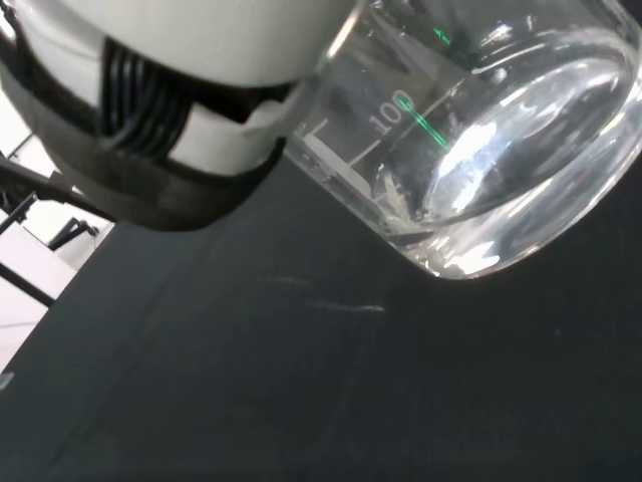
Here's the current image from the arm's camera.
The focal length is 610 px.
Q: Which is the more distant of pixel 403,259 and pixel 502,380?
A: pixel 403,259
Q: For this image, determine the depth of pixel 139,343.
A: around 0.496 m
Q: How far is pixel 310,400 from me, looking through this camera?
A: around 0.321 m
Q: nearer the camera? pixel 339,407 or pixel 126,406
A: pixel 339,407
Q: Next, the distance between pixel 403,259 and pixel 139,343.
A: around 0.249 m
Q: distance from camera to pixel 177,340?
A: around 0.460 m
